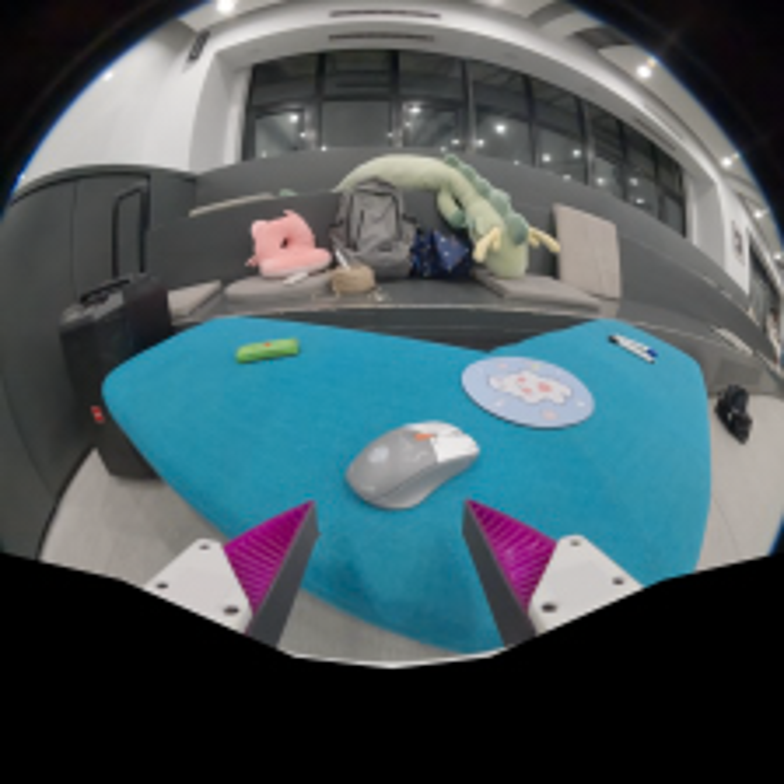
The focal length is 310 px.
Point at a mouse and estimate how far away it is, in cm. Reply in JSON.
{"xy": [397, 470], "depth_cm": 23.8}
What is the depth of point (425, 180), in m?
1.102
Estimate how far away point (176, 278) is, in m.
1.168
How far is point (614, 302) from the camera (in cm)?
119.1
